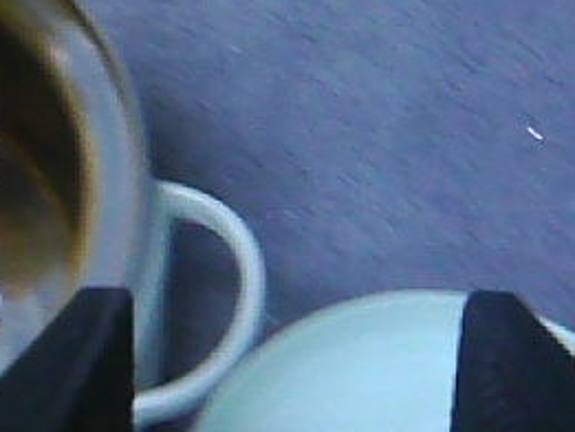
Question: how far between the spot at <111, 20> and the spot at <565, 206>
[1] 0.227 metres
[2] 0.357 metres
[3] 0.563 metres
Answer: 1

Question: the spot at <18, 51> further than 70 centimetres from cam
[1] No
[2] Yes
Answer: 1

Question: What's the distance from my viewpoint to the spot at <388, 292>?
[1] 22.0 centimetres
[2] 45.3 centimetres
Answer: 2

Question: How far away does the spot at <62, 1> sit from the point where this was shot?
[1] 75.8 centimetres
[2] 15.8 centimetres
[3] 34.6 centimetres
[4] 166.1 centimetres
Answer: 3

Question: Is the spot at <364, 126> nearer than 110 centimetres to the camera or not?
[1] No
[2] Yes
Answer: 2

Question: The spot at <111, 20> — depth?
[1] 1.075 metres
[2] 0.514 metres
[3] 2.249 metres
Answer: 2

